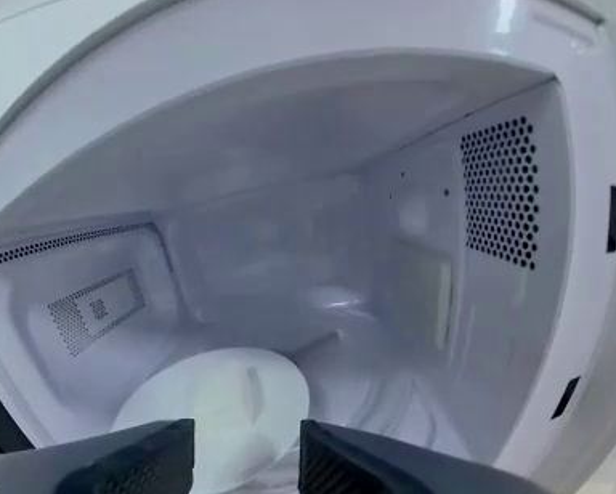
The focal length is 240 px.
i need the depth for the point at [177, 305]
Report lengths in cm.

30.8 cm

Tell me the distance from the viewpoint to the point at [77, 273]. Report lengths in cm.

15.8 cm

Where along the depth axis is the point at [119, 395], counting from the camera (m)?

0.148 m

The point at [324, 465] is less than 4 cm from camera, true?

No

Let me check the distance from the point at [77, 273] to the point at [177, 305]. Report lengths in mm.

165 mm

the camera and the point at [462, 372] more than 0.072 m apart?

Yes

